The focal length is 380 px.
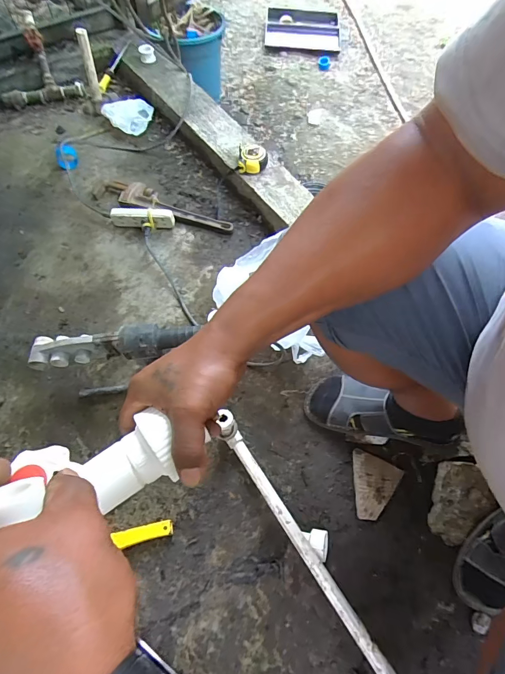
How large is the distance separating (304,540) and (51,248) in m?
0.783

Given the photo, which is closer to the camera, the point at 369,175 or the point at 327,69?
the point at 369,175

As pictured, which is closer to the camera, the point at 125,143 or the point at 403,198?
the point at 403,198

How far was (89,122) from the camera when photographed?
1007 mm

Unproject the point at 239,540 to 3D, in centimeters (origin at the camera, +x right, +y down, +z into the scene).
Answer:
(-2.1, 32.8, 60.7)

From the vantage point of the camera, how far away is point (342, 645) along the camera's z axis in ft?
1.803

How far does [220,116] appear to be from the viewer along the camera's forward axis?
96.3 centimetres

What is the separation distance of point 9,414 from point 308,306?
63.2cm

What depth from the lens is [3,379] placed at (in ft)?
2.314

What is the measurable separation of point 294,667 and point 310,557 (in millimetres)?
152

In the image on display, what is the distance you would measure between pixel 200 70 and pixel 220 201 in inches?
28.15

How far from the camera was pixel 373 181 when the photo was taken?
267 millimetres

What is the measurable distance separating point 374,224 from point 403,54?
6.413 feet

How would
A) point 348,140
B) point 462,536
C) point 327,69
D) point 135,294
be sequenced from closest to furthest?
1. point 462,536
2. point 135,294
3. point 348,140
4. point 327,69

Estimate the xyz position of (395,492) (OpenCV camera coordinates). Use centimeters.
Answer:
(24.6, 26.7, 64.6)

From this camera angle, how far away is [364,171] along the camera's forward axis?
0.276 meters

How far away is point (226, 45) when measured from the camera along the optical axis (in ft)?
5.221

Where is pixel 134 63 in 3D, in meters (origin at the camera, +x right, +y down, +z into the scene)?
(-0.320, -0.739, 1.014)

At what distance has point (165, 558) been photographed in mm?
589

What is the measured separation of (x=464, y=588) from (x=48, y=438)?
729 millimetres

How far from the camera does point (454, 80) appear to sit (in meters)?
0.225

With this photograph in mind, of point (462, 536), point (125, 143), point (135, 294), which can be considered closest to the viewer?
point (462, 536)
